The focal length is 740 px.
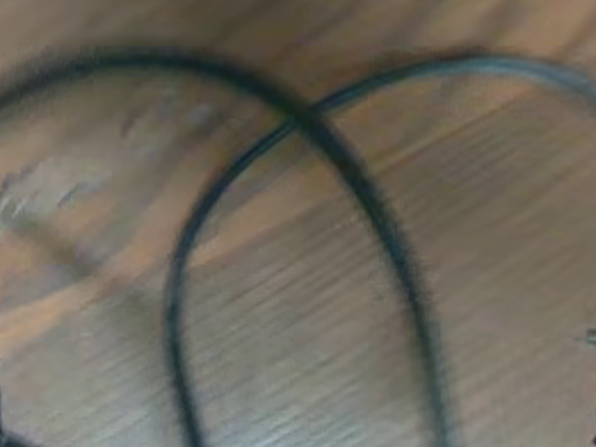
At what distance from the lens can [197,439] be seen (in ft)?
0.741

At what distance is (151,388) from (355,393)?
61 millimetres

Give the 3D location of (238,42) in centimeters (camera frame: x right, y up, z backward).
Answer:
(-1.9, 5.9, -23.6)

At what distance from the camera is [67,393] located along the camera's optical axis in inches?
8.94

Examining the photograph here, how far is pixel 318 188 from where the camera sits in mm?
232

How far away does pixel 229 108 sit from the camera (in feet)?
0.768

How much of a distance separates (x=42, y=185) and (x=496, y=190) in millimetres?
143

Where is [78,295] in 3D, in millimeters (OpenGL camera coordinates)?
(-67, -22, -229)

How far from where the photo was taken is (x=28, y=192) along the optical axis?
0.232m

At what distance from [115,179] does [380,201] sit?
83 mm

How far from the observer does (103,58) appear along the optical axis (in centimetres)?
23.5

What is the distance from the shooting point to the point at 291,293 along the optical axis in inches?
9.05

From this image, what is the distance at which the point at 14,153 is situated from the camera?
233mm

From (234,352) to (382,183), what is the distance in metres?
0.069

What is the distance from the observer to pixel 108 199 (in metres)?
0.232

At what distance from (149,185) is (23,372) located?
6.8cm

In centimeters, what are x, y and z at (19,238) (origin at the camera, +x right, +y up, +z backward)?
(-8.7, -0.4, -23.1)

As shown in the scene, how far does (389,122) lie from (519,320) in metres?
0.073
